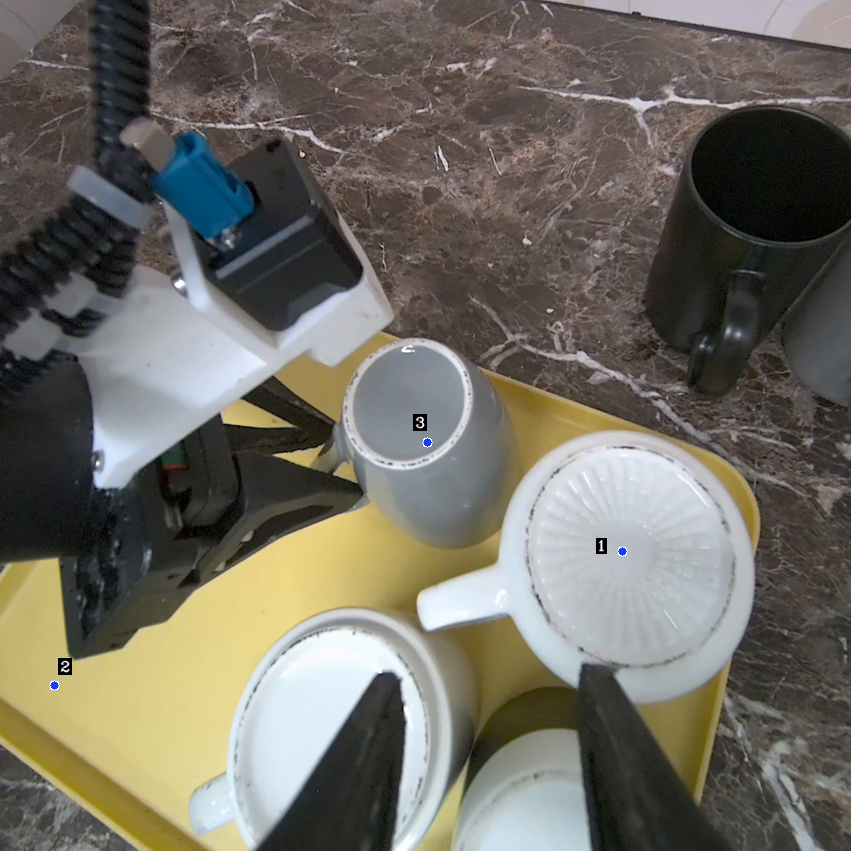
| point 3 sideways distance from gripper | 0.022 m left |
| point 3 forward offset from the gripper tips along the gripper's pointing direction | 0.097 m |
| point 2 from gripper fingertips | 0.300 m |
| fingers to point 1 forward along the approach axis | 0.071 m |
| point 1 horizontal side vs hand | right |
